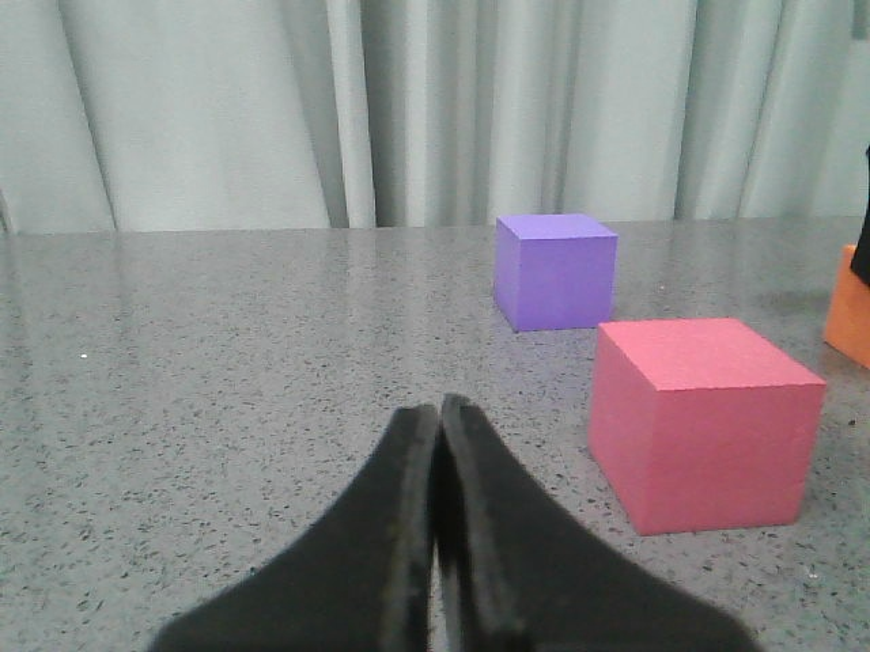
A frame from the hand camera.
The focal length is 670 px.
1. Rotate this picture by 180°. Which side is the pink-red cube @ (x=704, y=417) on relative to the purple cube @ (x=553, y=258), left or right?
left
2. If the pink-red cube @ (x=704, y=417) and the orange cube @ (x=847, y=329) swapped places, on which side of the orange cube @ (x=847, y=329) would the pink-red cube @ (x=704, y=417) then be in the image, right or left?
right
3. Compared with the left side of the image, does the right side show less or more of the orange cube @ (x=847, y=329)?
more
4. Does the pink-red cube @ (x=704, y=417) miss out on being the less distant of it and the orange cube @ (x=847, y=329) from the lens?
no
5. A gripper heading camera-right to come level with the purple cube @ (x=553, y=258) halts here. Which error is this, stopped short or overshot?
stopped short
